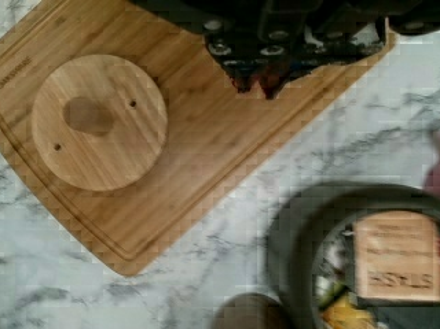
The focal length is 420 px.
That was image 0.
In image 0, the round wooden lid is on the left.
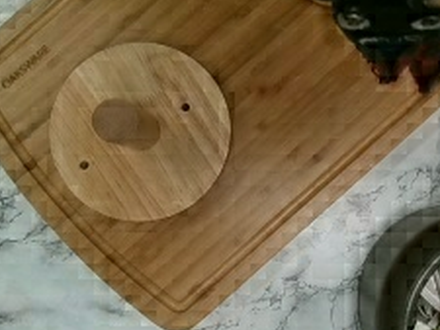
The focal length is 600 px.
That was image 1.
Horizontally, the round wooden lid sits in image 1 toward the left.
